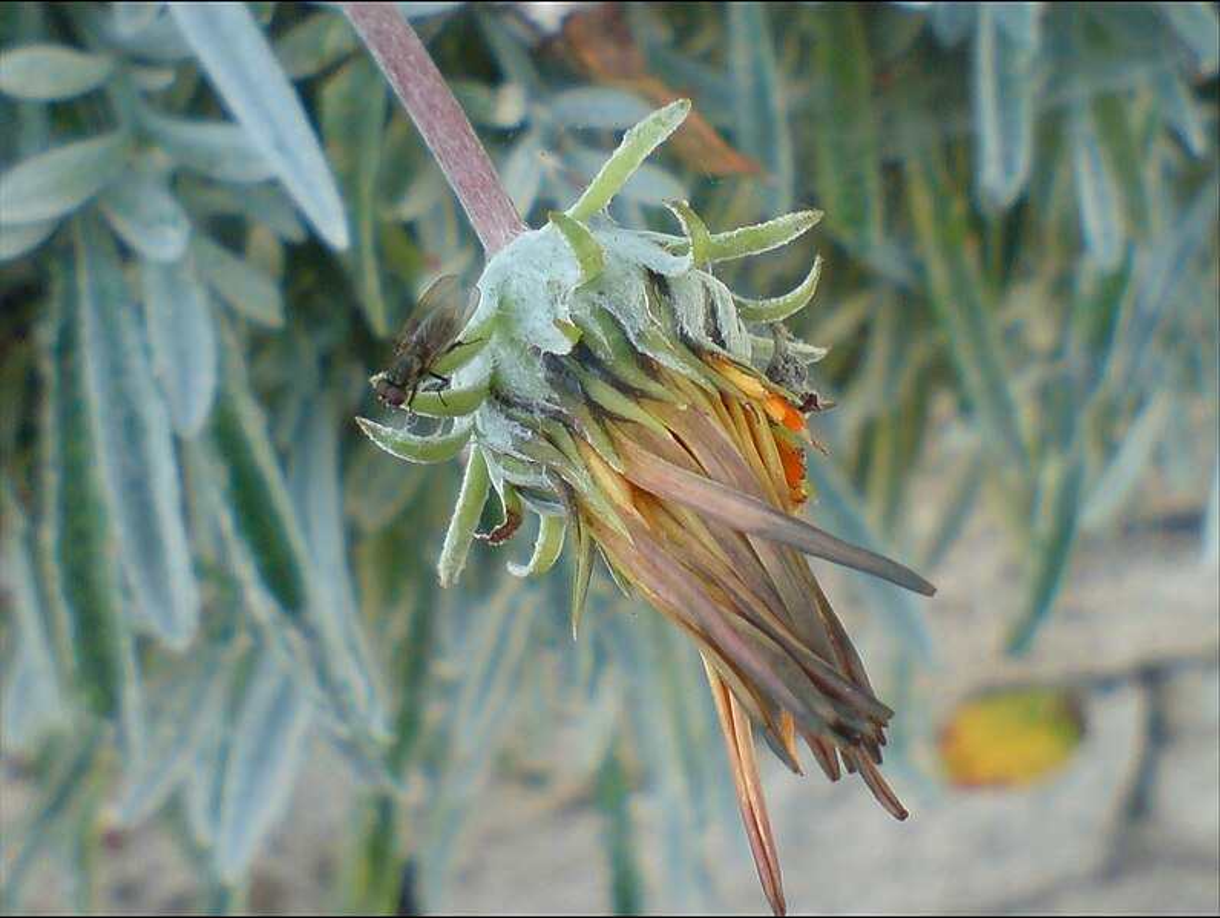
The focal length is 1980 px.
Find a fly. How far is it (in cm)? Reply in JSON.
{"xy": [425, 342], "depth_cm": 9.6}
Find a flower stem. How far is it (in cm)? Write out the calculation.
Location: (437, 120)
Edges: (367, 3), (508, 242)
Span in the image = sqrt((508 - 367)^2 + (242 - 3)^2) = 277 px
Actual span ≈ 1.3 cm
Depth = focal length * actual span / span in the image = 1980 * 1.3 / 277 = 9.3 cm
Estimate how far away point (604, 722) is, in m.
0.181
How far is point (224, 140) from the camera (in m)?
0.137
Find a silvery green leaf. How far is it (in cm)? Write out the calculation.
Location: (85, 531)
Edges: (62, 273), (131, 747)
Span in the image = sqrt((131 - 62)^2 + (747 - 273)^2) = 479 px
Actual span ≈ 3.4 cm
Depth = focal length * actual span / span in the image = 1980 * 3.4 / 479 = 14.1 cm
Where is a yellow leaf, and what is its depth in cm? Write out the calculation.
Location: (1010, 736)
Edges: (941, 757), (1081, 716)
Span in the image = sqrt((1081 - 941)^2 + (757 - 716)^2) = 146 px
Actual span ≈ 1.7 cm
Depth = focal length * actual span / span in the image = 1980 * 1.7 / 146 = 23.1 cm
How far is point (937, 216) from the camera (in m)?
0.158
